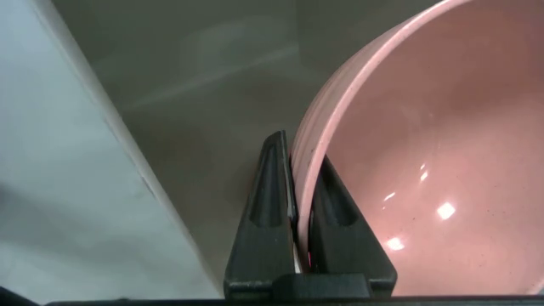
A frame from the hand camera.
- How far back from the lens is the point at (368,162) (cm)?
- around 14.6cm
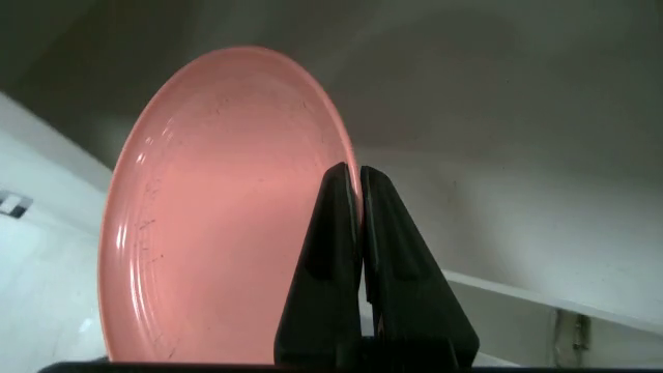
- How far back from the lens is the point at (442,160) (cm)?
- around 26.0cm
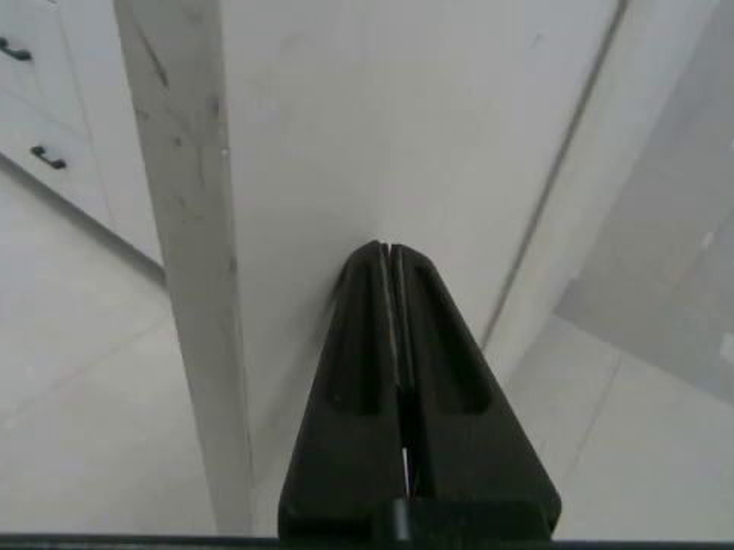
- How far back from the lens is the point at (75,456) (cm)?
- around 80.1cm
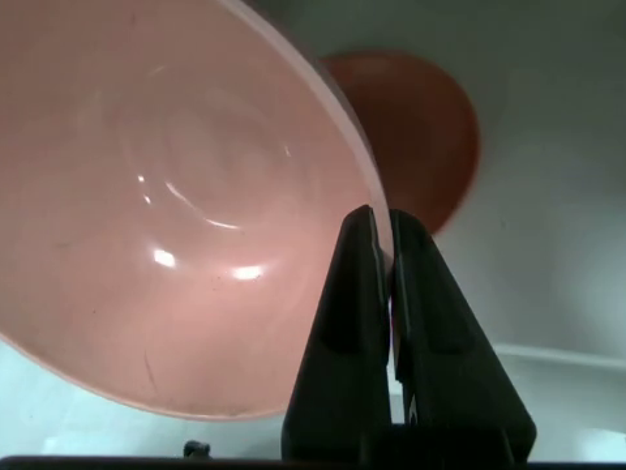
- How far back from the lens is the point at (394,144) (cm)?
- around 28.0cm
